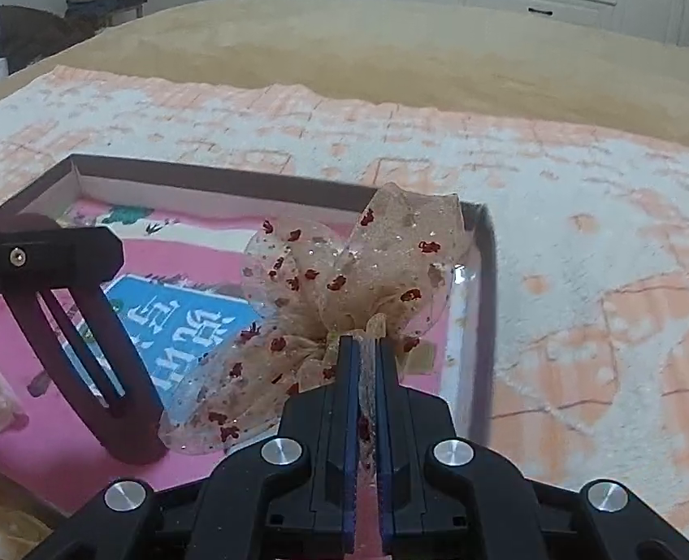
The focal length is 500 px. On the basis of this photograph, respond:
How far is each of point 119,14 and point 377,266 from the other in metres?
2.419

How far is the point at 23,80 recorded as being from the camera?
0.680 m

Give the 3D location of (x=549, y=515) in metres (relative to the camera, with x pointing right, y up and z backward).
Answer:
(0.032, -0.039, -0.070)

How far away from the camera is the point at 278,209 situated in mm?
312

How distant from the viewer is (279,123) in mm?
456

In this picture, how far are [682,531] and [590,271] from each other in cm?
17.3

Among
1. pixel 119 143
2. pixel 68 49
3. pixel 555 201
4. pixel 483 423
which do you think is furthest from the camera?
pixel 68 49

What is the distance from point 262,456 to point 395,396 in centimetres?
3.3

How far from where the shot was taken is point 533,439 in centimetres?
19.6

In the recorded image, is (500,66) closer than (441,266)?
No

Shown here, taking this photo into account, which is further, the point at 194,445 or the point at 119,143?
the point at 119,143

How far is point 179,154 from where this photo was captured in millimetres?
409

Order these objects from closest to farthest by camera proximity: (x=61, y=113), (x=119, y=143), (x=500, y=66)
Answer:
1. (x=119, y=143)
2. (x=61, y=113)
3. (x=500, y=66)

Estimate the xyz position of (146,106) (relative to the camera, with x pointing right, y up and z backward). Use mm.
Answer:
(-226, 192, -510)

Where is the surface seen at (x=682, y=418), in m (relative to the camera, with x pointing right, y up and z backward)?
(0.160, -0.071, -0.194)

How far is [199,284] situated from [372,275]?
0.526 feet

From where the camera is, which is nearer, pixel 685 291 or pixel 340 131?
pixel 685 291

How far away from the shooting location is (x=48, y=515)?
133mm

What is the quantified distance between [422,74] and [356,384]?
2.082 ft

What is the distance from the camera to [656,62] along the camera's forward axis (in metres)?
0.952

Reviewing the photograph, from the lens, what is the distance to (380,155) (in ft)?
1.309

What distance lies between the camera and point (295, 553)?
71 mm

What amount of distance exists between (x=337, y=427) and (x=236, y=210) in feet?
0.817
